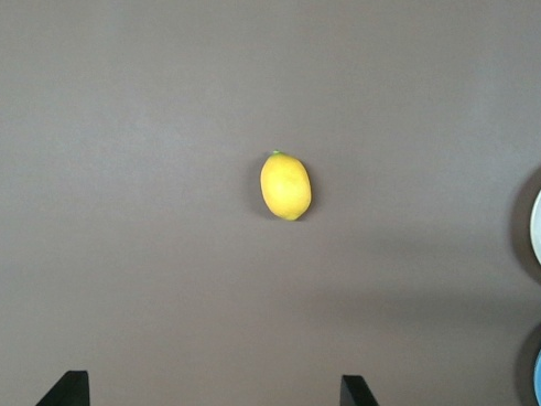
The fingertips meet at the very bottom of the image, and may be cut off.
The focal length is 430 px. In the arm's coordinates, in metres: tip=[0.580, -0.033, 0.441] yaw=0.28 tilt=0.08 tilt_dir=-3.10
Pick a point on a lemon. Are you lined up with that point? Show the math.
Lemon: pixel (287, 193)
Where the gripper would land: (261, 256)
Offset right in the image: about 0.036 m
Offset up in the image: about 0.086 m
Image right, in the arm's axes = (cos(yaw), sin(yaw)) = (cos(0.28), sin(0.28)) = (0.961, 0.276)
Image up, in the arm's axes = (-sin(yaw), cos(yaw)) = (-0.276, 0.961)
Move = offset right * image right + offset up * image up = 0.036 * (0.961, 0.276) + 0.086 * (-0.276, 0.961) = (0.011, 0.093) m
Target = tip + move = (0.580, -0.033) + (0.011, 0.093) = (0.591, 0.060) m
Length of the move = sqrt(0.011^2 + 0.093^2) = 0.094 m
Lined up (within 0.02 m)? 0.094 >= 0.02, so no
